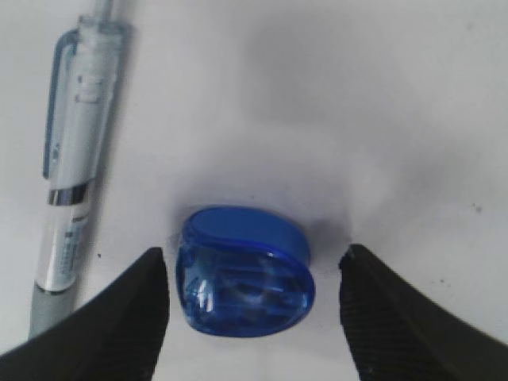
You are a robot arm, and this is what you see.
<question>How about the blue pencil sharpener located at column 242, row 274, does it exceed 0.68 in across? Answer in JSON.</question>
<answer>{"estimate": true}</answer>
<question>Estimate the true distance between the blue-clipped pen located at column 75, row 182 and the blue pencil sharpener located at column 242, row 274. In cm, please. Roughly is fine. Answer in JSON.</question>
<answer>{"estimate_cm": 5}</answer>
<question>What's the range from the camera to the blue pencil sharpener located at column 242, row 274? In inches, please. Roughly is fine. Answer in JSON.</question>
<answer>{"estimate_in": 4}</answer>
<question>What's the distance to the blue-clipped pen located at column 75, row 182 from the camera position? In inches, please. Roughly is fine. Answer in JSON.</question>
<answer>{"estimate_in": 4}</answer>
